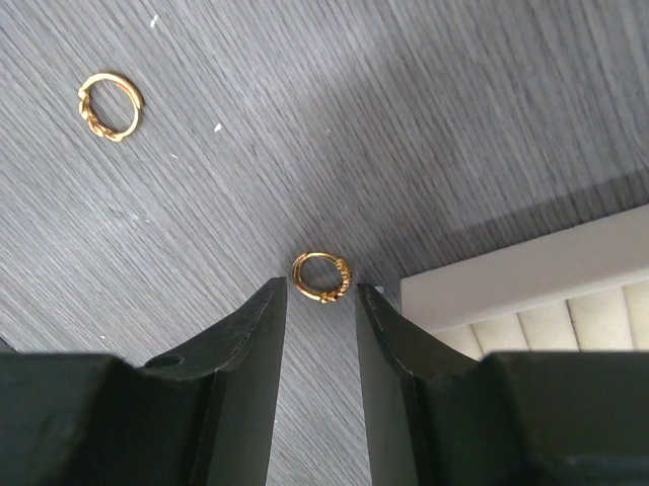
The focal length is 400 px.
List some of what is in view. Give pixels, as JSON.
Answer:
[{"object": "gold ring", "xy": [321, 276]}]

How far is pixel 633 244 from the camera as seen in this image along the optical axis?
0.347ft

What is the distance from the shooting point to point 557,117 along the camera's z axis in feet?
0.364

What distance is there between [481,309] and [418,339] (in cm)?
3.1

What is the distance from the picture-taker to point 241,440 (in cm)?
7.5

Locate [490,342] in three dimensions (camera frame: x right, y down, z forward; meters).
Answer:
(0.059, 0.036, 0.142)

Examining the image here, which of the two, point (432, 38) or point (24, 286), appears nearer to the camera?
point (432, 38)

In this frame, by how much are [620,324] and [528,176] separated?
5.4 centimetres

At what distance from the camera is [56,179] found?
0.150 meters

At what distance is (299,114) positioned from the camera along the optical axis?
0.404 ft

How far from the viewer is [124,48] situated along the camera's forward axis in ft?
0.400

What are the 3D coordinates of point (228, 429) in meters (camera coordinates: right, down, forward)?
(-0.016, 0.031, 0.065)

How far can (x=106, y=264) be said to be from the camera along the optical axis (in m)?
0.166

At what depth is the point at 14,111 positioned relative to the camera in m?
0.139

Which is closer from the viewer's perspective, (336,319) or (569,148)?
(569,148)

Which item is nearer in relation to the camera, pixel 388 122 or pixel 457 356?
pixel 457 356

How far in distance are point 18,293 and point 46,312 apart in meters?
0.015

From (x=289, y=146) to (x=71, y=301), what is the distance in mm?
131
